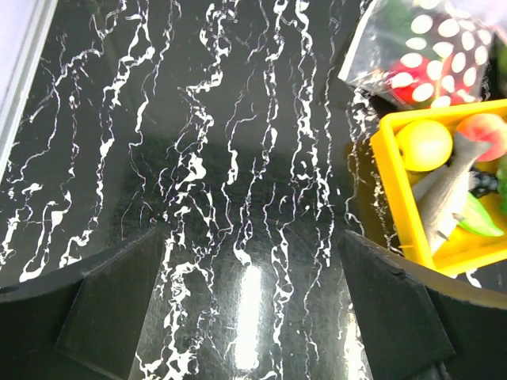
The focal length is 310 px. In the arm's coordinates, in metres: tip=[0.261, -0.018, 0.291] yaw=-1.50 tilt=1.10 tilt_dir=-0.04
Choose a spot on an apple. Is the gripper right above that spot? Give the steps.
Apple: at (425, 142)
Spot straight below the gripper: (206, 252)
Error right in the picture ≈ 0.307 m
Error up in the picture ≈ 0.166 m
Picture right, in the arm's axes = (cos(yaw), sin(yaw)) = (cos(-1.50), sin(-1.50)) = (0.071, -0.997)
Picture up, in the arm's axes = (-sin(yaw), cos(yaw)) = (0.997, 0.071)
Move = error right · picture right + error up · picture up = 0.307 · (0.071, -0.997) + 0.166 · (0.997, 0.071) = (0.187, -0.294) m
New position = tip + move = (0.261, -0.018) + (0.187, -0.294) = (0.448, -0.312) m
Length of the move = √(0.187² + (-0.294)²) = 0.348 m
Lined up (within 0.02 m)? 0.348 ≥ 0.02, so no
